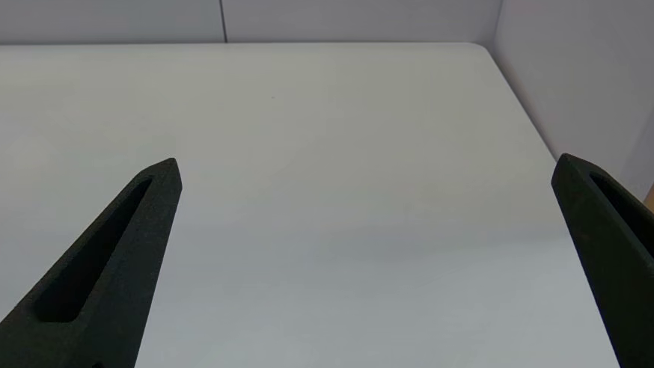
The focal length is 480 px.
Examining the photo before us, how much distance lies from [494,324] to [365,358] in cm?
8.8

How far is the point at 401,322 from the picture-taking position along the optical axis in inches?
12.32

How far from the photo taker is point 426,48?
0.664 m

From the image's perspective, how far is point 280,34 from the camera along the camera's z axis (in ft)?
2.197

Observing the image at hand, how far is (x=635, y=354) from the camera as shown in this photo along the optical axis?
0.291 ft

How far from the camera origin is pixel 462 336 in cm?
30.5

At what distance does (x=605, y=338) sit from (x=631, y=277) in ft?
0.832

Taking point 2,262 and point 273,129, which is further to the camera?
point 273,129

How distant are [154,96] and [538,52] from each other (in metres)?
0.429

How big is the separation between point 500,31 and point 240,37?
13.82 inches

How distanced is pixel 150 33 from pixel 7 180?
312 millimetres

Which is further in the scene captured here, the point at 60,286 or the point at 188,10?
the point at 188,10

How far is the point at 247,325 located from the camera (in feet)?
1.022

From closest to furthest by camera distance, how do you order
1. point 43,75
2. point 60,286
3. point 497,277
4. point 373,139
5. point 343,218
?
point 60,286
point 497,277
point 343,218
point 373,139
point 43,75

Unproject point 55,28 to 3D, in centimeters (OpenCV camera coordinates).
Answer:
(-37.5, -21.4, 66.3)

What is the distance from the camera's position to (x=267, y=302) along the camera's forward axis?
1.072 feet

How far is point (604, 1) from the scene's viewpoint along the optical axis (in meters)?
0.384

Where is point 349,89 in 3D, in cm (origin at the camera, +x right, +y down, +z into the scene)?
(2.5, -11.1, 57.0)

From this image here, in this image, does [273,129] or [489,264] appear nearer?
[489,264]

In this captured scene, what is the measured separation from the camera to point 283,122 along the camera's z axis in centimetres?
51.4

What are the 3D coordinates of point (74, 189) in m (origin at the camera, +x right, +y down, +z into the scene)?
(-0.226, 0.005, 0.427)

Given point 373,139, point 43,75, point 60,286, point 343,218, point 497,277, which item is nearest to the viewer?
point 60,286

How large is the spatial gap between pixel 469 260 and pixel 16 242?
351 millimetres
